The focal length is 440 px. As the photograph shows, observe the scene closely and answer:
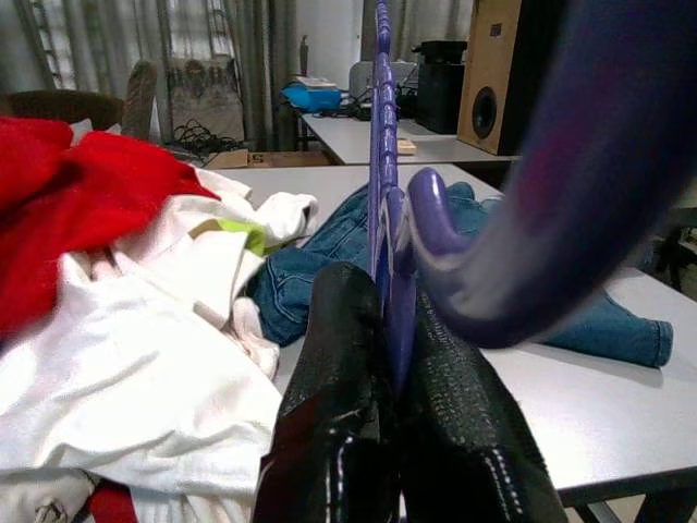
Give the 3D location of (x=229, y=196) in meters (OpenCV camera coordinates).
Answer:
(-0.153, -0.077, 0.560)

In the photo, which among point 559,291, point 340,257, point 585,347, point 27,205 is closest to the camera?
point 559,291

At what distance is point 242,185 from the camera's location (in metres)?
0.607

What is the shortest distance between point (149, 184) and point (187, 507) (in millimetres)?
227

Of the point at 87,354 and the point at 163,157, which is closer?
the point at 87,354

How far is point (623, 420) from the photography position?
0.279m

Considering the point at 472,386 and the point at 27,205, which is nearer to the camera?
the point at 472,386

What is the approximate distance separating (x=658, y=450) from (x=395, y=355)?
277 mm

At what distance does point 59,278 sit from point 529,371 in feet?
0.999

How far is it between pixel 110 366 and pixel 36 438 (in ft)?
0.123

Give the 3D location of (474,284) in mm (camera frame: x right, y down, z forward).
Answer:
(15, 3, 55)

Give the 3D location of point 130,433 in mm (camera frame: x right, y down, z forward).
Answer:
(-91, 73, 183)

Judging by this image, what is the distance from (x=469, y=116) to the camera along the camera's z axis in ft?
3.407

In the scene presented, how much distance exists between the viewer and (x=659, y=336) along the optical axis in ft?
1.023

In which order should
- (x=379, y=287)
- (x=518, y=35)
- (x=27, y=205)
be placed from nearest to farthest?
(x=379, y=287)
(x=27, y=205)
(x=518, y=35)

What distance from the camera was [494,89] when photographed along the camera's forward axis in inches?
36.54

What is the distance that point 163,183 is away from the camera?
13.41 inches

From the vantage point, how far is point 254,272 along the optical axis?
0.333 metres

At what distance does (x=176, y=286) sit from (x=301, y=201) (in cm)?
26.5

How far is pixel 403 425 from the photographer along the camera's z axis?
62 millimetres

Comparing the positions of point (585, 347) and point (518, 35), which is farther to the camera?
point (518, 35)

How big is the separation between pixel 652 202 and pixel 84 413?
216 mm

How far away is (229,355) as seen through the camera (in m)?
0.226
